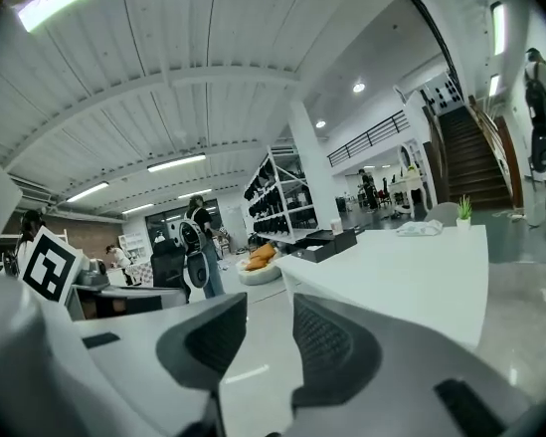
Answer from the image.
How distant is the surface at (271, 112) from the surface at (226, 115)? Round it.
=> 0.9m.
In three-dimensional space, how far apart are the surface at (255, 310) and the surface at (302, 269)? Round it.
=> 1.5m.
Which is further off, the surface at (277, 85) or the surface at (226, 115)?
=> The surface at (226, 115).
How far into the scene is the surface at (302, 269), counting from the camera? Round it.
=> 0.6m.
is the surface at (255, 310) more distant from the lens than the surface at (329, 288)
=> Yep.
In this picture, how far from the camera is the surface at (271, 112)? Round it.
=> 2.6m.
